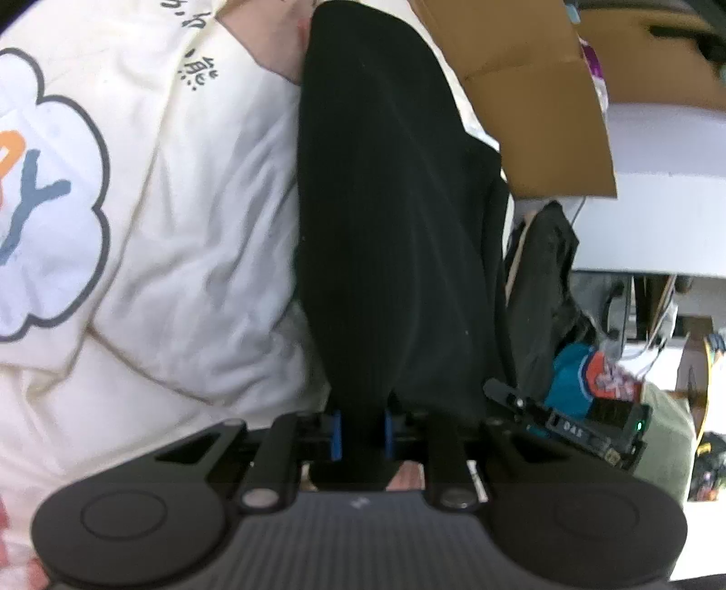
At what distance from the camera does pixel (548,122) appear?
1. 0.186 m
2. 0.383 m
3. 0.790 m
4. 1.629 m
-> 2. 0.383 m
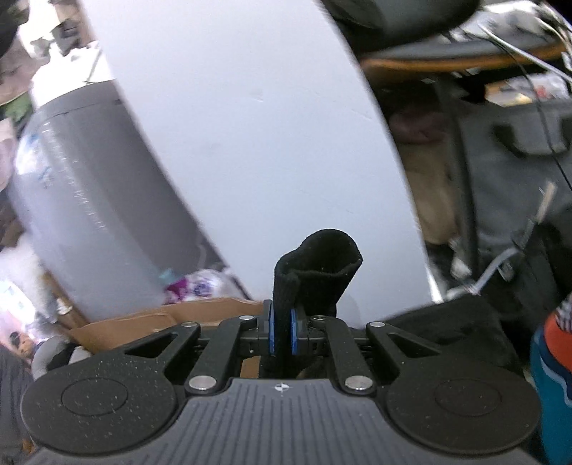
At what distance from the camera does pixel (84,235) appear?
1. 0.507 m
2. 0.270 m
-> 1. 0.507 m
